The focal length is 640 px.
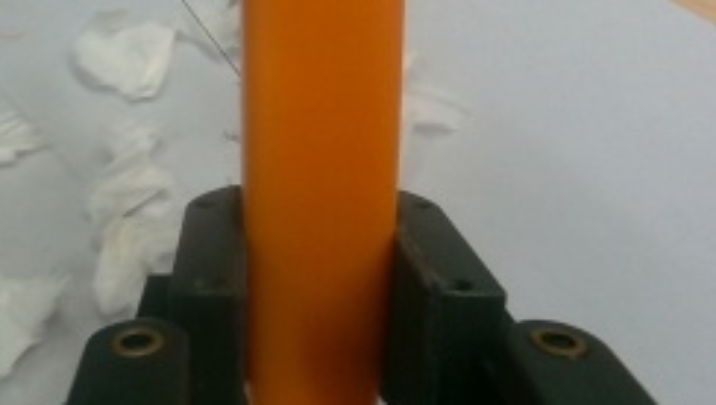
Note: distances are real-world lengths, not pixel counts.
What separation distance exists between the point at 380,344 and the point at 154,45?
239mm

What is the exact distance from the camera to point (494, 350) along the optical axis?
7.8cm

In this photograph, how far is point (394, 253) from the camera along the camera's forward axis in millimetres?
93

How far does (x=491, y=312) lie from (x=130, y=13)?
28.0 cm

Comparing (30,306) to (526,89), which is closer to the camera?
(30,306)

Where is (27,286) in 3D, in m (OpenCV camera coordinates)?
(-0.119, 0.030, 0.214)

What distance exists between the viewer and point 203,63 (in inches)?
11.47

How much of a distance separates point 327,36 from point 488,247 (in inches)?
7.25

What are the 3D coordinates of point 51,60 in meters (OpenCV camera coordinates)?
(-0.144, -0.068, 0.281)

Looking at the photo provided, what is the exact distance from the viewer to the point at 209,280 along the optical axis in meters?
0.077

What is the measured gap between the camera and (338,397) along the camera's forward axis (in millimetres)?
94

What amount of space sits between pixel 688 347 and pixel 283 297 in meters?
0.204

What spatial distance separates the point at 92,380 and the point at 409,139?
0.228 meters

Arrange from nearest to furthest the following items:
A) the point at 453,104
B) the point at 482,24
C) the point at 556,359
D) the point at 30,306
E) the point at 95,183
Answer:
1. the point at 556,359
2. the point at 30,306
3. the point at 95,183
4. the point at 453,104
5. the point at 482,24

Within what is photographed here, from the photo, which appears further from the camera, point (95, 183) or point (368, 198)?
point (95, 183)

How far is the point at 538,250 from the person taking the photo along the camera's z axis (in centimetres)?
25.9

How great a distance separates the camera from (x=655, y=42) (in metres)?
0.341

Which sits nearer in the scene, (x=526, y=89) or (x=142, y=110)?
(x=142, y=110)

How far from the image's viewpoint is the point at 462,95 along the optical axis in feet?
0.988

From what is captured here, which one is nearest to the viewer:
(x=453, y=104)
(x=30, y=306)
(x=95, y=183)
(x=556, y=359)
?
(x=556, y=359)

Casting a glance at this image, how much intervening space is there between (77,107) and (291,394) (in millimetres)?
220

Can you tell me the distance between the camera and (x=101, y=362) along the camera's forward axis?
2.52 inches

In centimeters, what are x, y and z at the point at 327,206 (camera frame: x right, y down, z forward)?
(-0.5, 0.1, 8.8)
